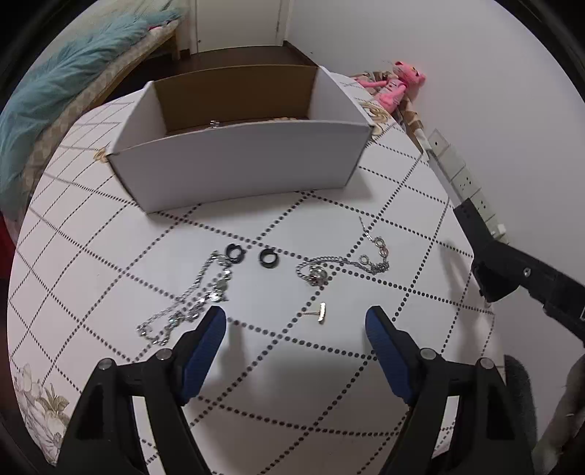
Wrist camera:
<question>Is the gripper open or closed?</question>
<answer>The gripper is open.</answer>
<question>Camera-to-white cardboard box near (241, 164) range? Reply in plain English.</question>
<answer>The white cardboard box near (241, 164) sits 0.142 metres from the camera.</answer>
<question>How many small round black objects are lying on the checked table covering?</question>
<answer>Two</answer>
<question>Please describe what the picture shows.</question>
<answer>The picture shows a black gripper above a table with a checked covering, on which small pieces of jewelry lie in front of an open box that is white outside and brown inside.</answer>
